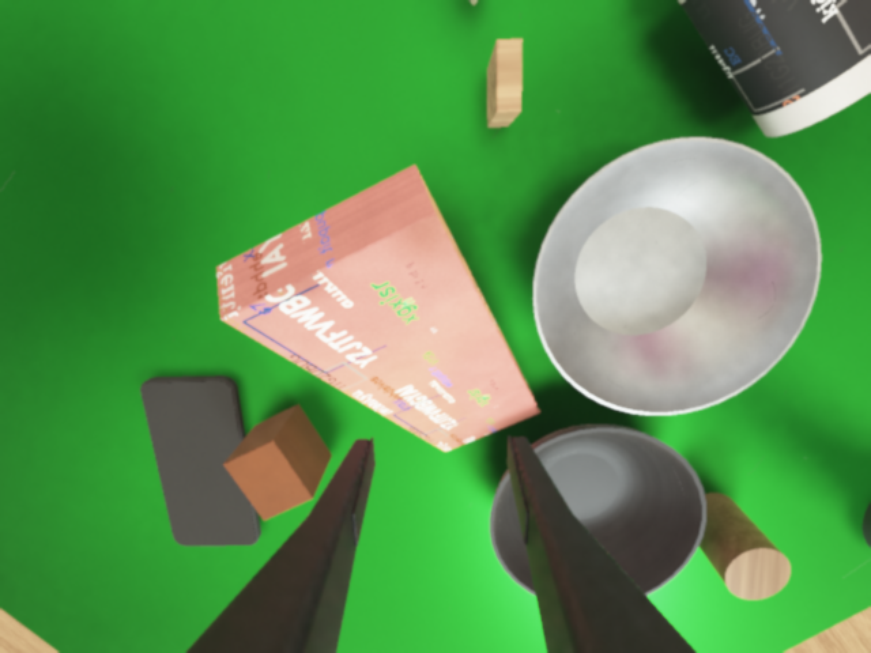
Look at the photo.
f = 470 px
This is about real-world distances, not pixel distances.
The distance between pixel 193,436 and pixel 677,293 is 36.4 centimetres.
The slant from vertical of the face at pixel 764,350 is 20 deg.
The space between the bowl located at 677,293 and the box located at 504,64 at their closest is 5.0 centimetres.
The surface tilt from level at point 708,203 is 44 deg.
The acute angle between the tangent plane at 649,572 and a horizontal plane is 68 deg.
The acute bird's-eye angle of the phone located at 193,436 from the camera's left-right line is 88 deg.
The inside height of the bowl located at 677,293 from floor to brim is 4.9 centimetres.
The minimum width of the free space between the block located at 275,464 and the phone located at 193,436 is 0.8 centimetres.
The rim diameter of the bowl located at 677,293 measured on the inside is 15.7 centimetres.
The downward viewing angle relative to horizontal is 74 deg.
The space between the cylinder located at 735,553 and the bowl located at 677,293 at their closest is 11.0 centimetres.
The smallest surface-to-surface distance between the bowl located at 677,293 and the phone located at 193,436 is 22.4 centimetres.
